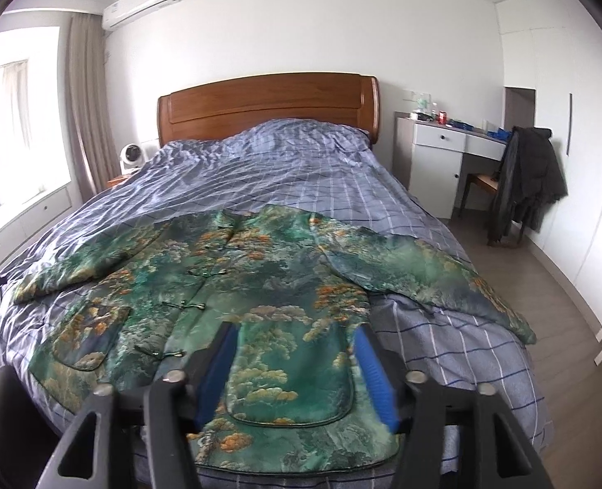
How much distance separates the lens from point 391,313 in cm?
35.6

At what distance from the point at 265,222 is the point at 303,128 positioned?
1190mm

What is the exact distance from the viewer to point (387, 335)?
32.8 cm

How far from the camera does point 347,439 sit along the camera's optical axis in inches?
6.99

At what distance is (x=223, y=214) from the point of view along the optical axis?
0.638 m

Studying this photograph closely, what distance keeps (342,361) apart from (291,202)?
0.568 m

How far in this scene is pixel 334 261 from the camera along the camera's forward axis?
44.7 cm

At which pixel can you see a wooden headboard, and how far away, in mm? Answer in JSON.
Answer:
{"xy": [267, 101], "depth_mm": 1720}

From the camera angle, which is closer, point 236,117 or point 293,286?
point 293,286

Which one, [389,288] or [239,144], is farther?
[239,144]

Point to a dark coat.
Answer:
(526, 179)

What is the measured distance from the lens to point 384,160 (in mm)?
2030

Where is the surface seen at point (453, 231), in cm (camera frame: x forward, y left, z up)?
(169.5, -116.9, 11.7)

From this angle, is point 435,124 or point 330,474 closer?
point 330,474

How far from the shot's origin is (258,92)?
1.694 meters

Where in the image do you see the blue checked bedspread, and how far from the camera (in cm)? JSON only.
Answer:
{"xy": [299, 171], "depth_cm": 112.3}

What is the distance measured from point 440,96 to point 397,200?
1732mm

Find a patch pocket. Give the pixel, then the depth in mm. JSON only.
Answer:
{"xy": [291, 381], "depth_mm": 242}

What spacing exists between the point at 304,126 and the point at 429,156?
88.7cm

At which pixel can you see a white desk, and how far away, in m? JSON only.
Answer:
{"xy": [443, 155], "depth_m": 1.514}

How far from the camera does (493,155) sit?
4.728 ft

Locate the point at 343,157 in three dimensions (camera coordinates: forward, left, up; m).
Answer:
(1.334, -0.238, 0.482)
